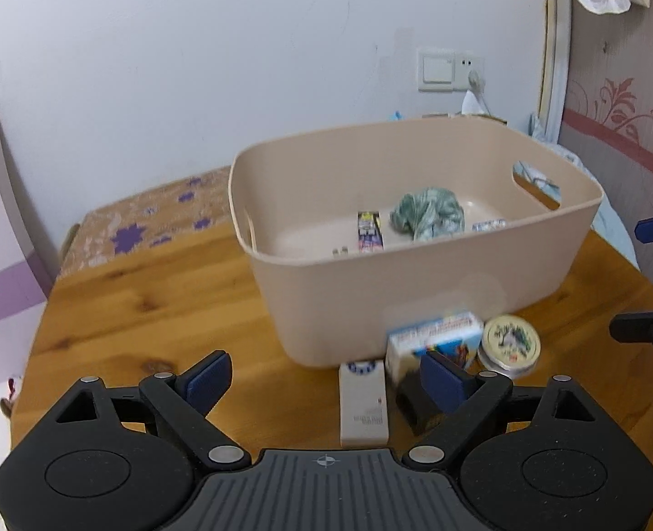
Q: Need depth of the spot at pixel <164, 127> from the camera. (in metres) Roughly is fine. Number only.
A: 0.50
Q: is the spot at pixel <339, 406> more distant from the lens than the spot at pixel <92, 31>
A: No
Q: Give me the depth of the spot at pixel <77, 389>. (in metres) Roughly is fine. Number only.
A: 0.08
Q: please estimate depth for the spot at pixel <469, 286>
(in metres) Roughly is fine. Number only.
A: 0.21
